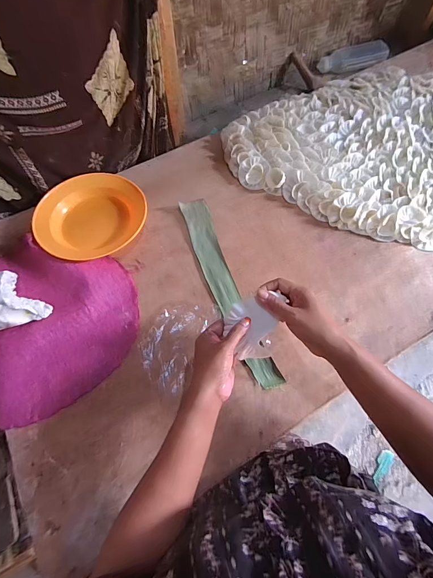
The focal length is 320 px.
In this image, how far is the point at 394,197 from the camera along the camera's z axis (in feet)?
2.159

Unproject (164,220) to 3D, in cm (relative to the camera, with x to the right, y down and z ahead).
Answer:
(-11.0, -14.6, 68.5)

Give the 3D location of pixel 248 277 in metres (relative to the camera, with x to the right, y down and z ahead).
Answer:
(0.063, -0.022, 0.623)

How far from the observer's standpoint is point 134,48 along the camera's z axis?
1.902ft

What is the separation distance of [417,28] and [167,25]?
85.7 cm

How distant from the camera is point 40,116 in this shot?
0.599m

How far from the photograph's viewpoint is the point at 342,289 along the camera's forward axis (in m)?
0.613

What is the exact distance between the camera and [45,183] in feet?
2.271

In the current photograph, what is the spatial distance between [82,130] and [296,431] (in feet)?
4.171

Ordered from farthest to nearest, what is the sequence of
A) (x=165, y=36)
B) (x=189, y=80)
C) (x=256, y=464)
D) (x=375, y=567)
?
(x=189, y=80) → (x=165, y=36) → (x=256, y=464) → (x=375, y=567)

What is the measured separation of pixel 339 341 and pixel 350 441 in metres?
1.131

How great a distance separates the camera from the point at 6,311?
0.542 meters

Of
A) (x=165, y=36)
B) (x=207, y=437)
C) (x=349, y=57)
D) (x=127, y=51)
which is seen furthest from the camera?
(x=349, y=57)

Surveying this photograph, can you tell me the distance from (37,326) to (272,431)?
441 mm

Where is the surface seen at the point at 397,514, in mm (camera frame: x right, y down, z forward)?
(161, 200, 287)

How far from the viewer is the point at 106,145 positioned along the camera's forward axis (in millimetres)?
709

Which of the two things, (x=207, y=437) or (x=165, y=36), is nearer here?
(x=207, y=437)

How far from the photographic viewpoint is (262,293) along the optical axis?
457 millimetres

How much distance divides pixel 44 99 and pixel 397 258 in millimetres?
726

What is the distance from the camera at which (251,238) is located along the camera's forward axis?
667 millimetres

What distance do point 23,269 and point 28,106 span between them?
0.295 meters

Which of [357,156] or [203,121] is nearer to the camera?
[357,156]

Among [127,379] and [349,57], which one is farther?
[349,57]
